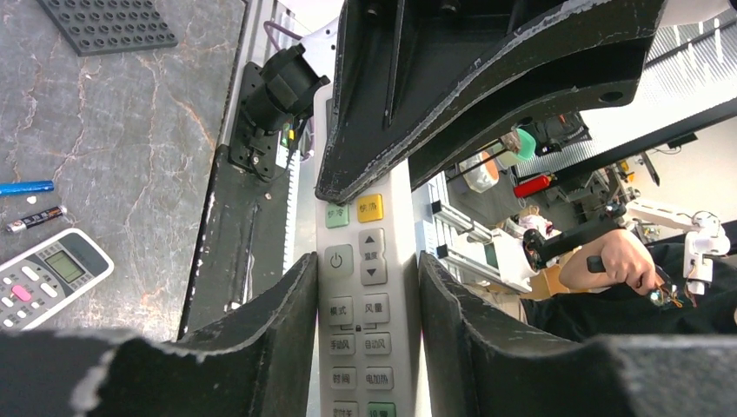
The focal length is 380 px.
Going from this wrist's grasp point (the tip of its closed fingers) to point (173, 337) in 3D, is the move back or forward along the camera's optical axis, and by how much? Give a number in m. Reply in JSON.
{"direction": "forward", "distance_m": 0.230}

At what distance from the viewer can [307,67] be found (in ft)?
1.517

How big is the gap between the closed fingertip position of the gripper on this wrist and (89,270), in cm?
31.7

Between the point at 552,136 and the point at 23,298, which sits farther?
the point at 552,136

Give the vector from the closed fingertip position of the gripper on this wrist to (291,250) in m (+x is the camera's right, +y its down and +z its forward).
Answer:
(-0.115, 0.040, 0.381)

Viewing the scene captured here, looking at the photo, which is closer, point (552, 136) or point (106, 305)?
point (106, 305)

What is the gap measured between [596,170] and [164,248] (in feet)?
14.772

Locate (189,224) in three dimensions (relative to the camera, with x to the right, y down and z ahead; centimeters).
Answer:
(-21.7, 1.9, 43.6)

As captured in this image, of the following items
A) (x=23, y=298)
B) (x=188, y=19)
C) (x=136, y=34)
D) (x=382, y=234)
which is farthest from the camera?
(x=188, y=19)

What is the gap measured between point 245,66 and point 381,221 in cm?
55.2

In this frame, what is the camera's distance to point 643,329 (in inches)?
34.52

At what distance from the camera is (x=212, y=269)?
436 millimetres

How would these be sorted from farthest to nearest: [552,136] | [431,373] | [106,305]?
[552,136] → [106,305] → [431,373]

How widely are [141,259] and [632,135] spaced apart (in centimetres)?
445.2

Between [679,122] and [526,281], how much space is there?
140.41 inches

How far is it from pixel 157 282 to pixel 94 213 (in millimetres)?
92

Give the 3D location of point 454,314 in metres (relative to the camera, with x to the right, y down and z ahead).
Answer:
(0.018, 0.024, 0.084)

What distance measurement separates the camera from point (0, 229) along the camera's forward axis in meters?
0.313

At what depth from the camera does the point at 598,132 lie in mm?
3899

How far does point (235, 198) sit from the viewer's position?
1.625 ft

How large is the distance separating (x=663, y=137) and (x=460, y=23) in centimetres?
439.1

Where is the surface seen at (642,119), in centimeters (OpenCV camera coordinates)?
(265.8, -88.5, 366.9)

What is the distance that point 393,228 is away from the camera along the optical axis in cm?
13.2

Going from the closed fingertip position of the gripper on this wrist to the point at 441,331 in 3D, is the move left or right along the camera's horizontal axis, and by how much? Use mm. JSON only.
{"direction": "right", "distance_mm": 18}

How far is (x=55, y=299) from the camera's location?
309mm

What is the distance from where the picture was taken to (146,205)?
1.337ft

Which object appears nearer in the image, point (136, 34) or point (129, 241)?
point (129, 241)
